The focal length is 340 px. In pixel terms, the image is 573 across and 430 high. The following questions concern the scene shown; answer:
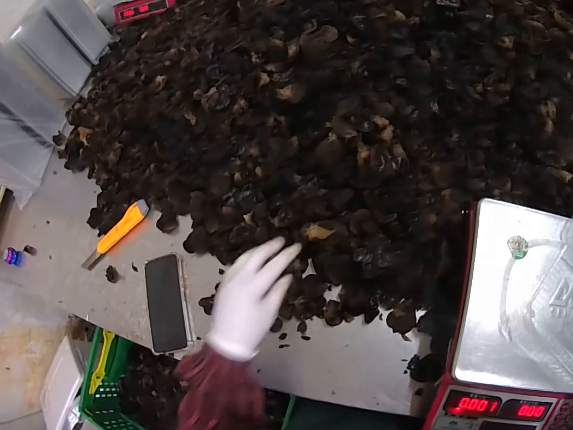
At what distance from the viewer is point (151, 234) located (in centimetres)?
59.6

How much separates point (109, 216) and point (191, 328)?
0.305 meters

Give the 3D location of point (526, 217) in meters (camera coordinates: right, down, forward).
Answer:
(0.293, -0.001, 0.335)

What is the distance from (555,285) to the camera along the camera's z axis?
296 millimetres

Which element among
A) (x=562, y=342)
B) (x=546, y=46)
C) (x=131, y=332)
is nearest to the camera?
(x=562, y=342)

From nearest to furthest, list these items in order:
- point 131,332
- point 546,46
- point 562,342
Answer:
point 562,342 < point 546,46 < point 131,332

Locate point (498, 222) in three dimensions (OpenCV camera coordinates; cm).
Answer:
(25.3, 0.5, 34.4)

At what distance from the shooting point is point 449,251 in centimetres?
41.0

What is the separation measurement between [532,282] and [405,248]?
0.176 m

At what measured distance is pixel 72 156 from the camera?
0.767 meters

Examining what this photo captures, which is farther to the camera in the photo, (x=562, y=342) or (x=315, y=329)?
(x=315, y=329)

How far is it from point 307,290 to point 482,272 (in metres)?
0.237

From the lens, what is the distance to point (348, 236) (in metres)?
0.449

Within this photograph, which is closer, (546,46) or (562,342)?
(562,342)

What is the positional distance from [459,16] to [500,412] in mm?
556

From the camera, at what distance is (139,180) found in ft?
2.045

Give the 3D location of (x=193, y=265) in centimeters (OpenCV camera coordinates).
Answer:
(-16.1, 8.5, 55.7)

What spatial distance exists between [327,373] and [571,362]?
33.1 cm

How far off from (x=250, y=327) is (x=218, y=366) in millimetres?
56

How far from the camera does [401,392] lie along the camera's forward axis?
392 mm

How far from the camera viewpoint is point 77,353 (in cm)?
119.8

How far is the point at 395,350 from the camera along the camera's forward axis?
419mm
